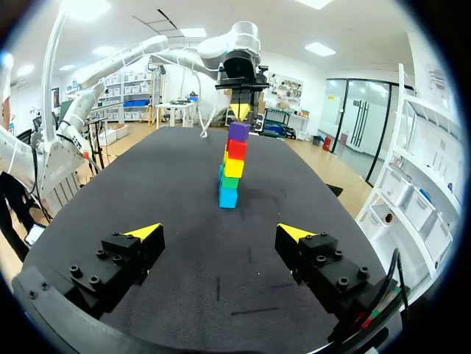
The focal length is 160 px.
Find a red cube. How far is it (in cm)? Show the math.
Pixel: (236, 147)
Edge pixels: (227, 148), (246, 150)
Apparent size = √((246 − 227)² + (150 − 148)²) = 19 px
Physical size ≈ 3.4 cm
Distance = focal length × physical size ÷ apparent size = 160 × 3.4 ÷ 19 = 28.6 cm
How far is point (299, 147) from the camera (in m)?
3.570
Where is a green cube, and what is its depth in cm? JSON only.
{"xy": [229, 182], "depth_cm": 28.8}
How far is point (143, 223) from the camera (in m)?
0.227
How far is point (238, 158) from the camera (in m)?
0.273
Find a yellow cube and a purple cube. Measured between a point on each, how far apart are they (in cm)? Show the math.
Yellow cube: at (234, 166), depth ≈ 27.7 cm
Purple cube: at (239, 129), depth ≈ 26.9 cm
Difference across the image ≈ 6.6 cm
Depth difference = 27.7 − 26.9 = 0.8 cm
Distance = √(difference across the image² + depth difference²) = √(6.6² + 0.8²) = 6.6 cm
